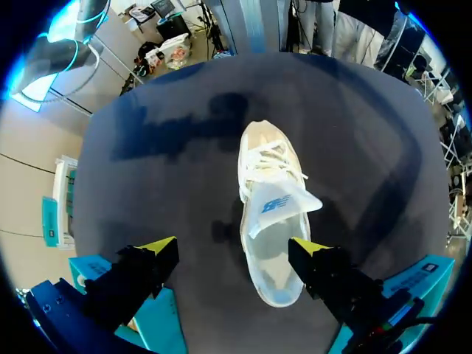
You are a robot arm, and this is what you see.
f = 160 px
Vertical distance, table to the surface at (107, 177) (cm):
0
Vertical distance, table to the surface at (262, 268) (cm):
8
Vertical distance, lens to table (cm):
28
